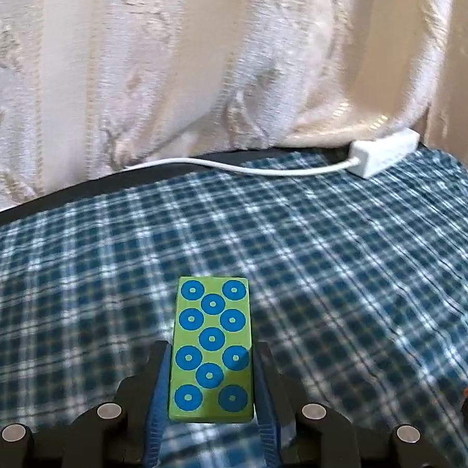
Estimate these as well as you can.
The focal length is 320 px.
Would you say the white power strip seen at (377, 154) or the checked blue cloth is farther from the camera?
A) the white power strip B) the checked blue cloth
A) the white power strip

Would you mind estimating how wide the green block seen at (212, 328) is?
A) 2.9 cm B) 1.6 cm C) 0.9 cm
A) 2.9 cm

